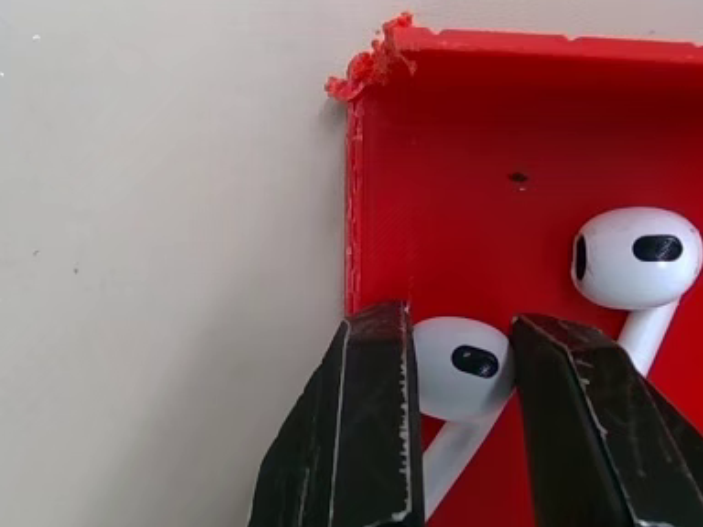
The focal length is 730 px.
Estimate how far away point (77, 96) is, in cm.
9.8
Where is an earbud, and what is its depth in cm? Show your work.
Pixel: (638, 258)
Endpoints: (575, 250), (676, 302)
Size in pixels = √((676 − 575)² + (302 − 250)²) = 114 px
Real size ≈ 1.6 cm
Depth = focal length × real size ÷ size in pixels = 730 × 1.6 ÷ 114 = 10.2 cm
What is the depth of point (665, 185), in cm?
10.9
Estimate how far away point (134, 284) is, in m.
0.104
